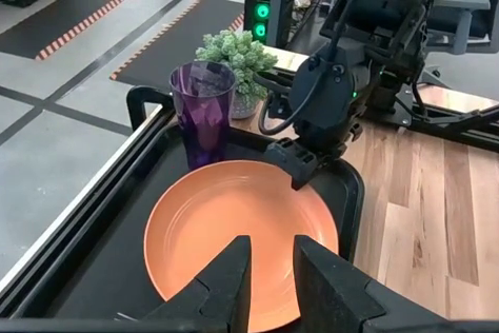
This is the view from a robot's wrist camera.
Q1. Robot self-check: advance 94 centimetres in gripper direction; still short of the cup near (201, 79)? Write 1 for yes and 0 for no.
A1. 0

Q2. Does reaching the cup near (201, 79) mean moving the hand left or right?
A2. The answer is left.

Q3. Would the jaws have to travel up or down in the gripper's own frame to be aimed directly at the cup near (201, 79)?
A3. It's up.

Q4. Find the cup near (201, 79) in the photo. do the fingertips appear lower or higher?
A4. In the photo, the fingertips appear lower than the cup near (201, 79).

